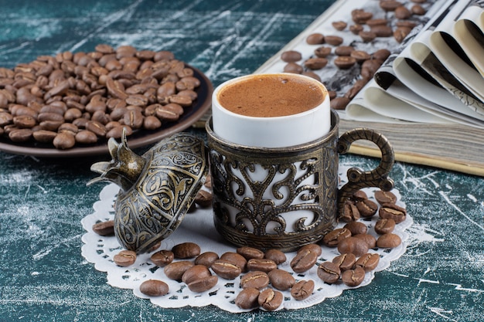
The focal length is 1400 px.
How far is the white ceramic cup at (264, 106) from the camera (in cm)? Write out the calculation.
Opposite edges: (211, 110), (330, 110)
Actual size ≈ 5.6 cm
Apparent size = 330 - 211 = 119 px
Depth = focal length * actual size / apparent size = 1400 * 5.6 / 119 = 65.9 cm
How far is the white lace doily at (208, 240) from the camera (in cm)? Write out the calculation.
Opposite edges: (80, 219), (400, 257)
Actual size ≈ 15.5 cm
Apparent size = sqrt((400 - 80)^2 + (257 - 219)^2) = 322 px
Depth = focal length * actual size / apparent size = 1400 * 15.5 / 322 = 67.4 cm
